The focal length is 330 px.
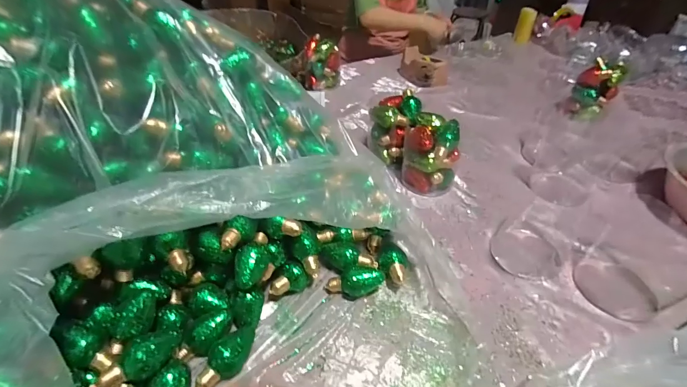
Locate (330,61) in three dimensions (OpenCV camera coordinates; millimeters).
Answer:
(-45, -454, 1149)

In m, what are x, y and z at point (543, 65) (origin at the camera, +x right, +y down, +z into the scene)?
(0.815, -0.523, 1.364)

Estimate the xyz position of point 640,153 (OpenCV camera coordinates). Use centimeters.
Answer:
(75.3, -10.2, 84.9)

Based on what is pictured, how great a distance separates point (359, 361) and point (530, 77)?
1.244m

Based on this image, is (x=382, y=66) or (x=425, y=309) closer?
(x=425, y=309)

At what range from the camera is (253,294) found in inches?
20.70

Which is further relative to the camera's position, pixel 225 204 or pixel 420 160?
pixel 420 160

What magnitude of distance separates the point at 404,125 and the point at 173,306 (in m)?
0.580

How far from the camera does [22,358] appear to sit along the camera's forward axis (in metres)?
0.320

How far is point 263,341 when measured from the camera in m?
0.521

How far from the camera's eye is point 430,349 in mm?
512

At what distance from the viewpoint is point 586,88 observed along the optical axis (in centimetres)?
98.5

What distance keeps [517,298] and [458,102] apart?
0.744 meters

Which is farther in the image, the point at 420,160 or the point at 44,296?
the point at 420,160

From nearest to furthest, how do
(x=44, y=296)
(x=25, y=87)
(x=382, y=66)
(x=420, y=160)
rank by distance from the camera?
(x=44, y=296), (x=25, y=87), (x=420, y=160), (x=382, y=66)

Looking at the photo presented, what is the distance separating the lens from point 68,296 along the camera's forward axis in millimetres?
446

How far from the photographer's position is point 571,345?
0.513 m

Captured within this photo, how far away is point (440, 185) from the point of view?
78.5 centimetres

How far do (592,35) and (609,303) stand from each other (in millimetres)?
1320

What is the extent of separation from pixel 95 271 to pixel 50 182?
12.5 cm

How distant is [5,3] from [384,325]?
2.456 ft

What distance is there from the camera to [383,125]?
2.674 feet

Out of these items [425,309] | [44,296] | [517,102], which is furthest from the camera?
[517,102]
